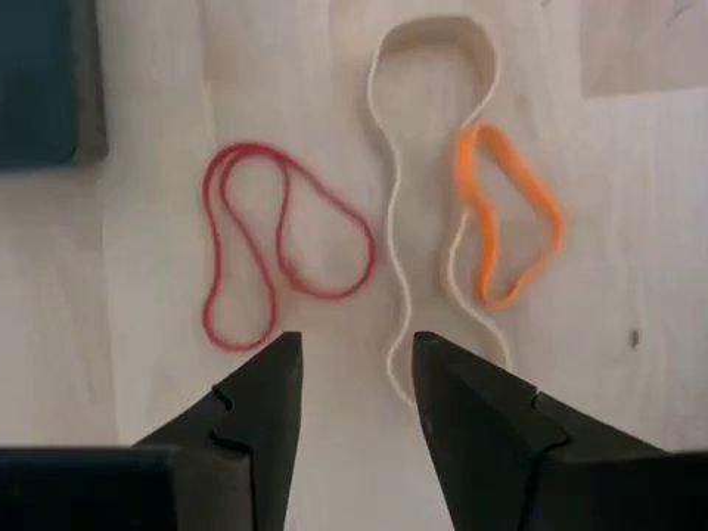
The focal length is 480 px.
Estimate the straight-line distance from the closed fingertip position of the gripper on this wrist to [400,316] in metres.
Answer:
0.077

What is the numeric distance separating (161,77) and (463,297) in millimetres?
142

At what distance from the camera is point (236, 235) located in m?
0.179

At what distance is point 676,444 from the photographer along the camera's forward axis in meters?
0.193

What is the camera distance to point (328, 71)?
0.592 ft

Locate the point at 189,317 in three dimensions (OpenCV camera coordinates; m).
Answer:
(-0.063, 0.020, 0.179)

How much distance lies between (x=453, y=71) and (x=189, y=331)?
0.141 m

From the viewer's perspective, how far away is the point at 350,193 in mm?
182

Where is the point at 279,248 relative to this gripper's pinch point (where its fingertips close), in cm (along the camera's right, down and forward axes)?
(-2.9, -2.5, 7.1)

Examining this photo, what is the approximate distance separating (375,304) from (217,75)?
4.16 inches

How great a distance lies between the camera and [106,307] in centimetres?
17.6

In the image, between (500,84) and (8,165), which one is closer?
(8,165)

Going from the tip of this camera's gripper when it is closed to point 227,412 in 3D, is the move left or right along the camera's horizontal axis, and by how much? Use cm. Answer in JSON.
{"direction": "left", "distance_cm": 1.8}

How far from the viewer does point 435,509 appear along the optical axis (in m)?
0.187

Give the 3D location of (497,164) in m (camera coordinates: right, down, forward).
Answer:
(0.054, -0.038, 0.186)

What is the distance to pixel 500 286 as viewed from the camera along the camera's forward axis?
0.187 m

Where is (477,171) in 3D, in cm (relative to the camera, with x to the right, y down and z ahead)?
(4.6, -3.5, 18.6)

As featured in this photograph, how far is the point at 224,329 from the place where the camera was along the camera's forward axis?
0.590 feet

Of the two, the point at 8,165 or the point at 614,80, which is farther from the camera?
the point at 614,80

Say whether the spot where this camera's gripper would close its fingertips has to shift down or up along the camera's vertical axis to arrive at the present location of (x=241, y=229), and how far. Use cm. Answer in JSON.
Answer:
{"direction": "up", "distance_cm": 3.2}

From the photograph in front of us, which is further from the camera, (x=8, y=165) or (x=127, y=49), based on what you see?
(x=127, y=49)

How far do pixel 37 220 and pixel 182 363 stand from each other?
79 millimetres

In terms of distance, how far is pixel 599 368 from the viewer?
19.0cm

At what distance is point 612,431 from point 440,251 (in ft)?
0.402

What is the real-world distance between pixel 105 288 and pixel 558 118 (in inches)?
7.26
